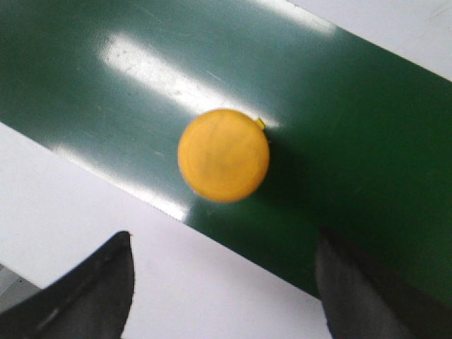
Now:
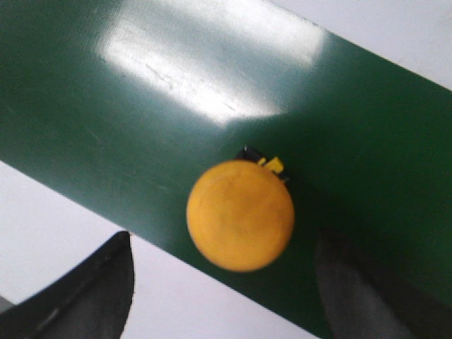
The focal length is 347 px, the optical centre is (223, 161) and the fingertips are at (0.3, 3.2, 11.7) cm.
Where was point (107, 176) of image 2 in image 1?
[108, 142]
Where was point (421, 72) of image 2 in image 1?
[413, 60]
